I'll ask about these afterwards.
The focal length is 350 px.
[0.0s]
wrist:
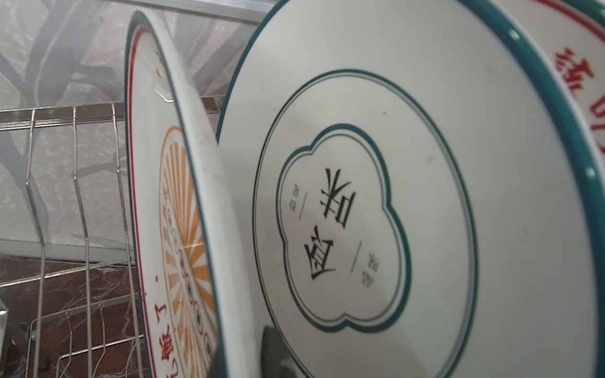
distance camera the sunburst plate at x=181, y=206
approx. 15.4 centimetres

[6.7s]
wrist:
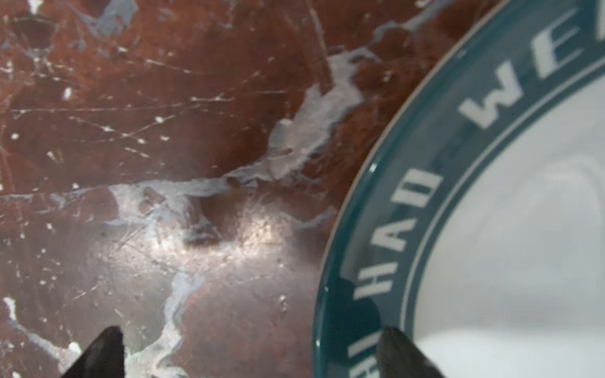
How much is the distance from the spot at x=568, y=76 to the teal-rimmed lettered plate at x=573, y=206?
approx. 3.0 centimetres

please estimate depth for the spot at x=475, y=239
approx. 9.8 centimetres

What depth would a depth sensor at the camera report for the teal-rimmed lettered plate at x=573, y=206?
approx. 9.5 centimetres

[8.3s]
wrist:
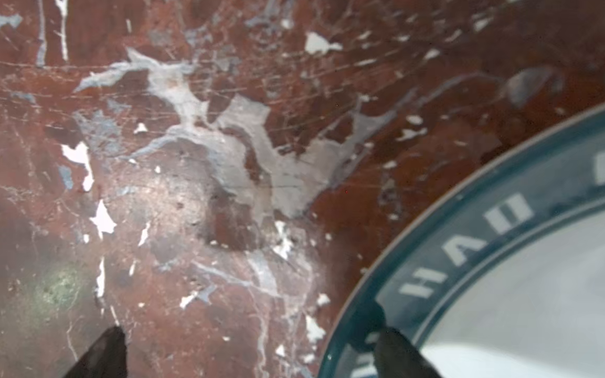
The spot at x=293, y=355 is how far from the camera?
approx. 13.3 centimetres

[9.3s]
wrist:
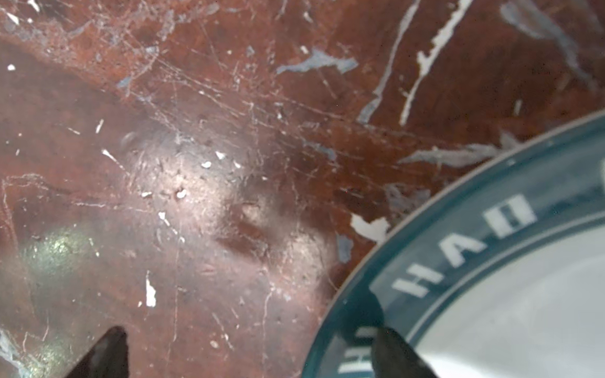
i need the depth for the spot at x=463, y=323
approx. 10.7 centimetres

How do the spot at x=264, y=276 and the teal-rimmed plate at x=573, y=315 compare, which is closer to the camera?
the teal-rimmed plate at x=573, y=315

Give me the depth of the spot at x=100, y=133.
approx. 11.7 centimetres

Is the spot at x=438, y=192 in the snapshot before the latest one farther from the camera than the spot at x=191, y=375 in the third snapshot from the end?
no

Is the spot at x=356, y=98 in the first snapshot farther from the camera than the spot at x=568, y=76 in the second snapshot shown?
yes

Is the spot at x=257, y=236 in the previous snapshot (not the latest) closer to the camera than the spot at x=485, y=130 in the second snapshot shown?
no

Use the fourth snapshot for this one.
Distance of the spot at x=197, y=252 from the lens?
approx. 12.6 centimetres

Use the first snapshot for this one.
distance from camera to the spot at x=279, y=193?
approx. 19.2 centimetres

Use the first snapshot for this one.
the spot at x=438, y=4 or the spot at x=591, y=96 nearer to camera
the spot at x=438, y=4

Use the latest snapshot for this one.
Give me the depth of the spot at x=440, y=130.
approx. 9.9 centimetres

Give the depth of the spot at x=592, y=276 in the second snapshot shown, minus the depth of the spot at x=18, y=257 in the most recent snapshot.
-4.3 centimetres

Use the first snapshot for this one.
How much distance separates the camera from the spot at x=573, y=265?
approx. 8.3 centimetres

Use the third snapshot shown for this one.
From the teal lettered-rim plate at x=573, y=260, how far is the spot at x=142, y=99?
approx. 12.1 centimetres

